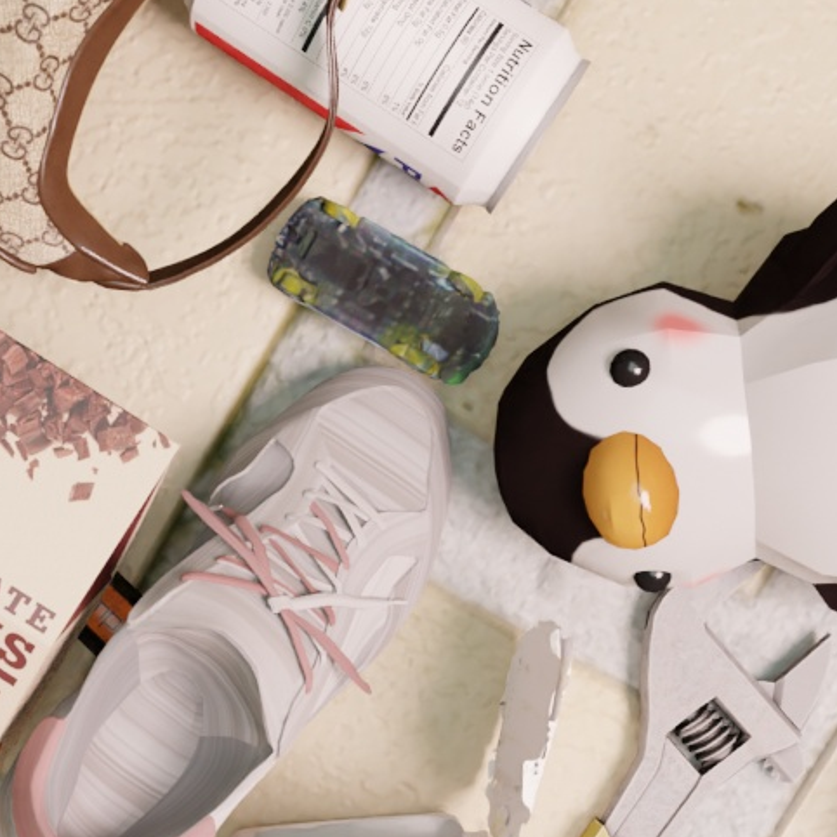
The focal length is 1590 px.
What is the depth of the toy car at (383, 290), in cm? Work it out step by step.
Edges: (280, 231), (490, 350)
True size ≈ 9.0 cm
Apparent size = sqrt((490 - 280)^2 + (350 - 231)^2) = 241 px
Distance from the camera = focal length * true size / apparent size = 1590 * 9.0 / 241 = 59.4 cm
